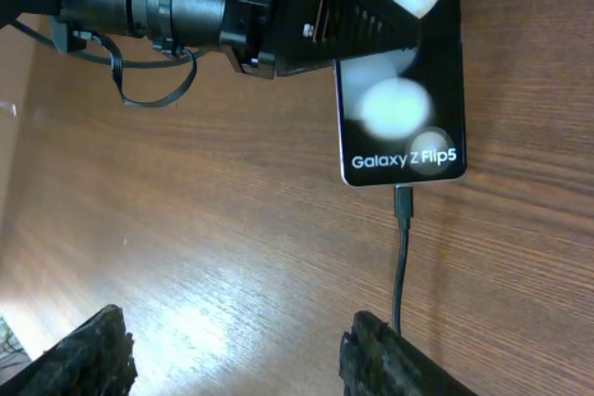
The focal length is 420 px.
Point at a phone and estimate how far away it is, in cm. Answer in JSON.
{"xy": [401, 96], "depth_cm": 23.5}
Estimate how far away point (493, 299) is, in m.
0.225
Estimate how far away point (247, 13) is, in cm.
19.3
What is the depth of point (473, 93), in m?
0.244
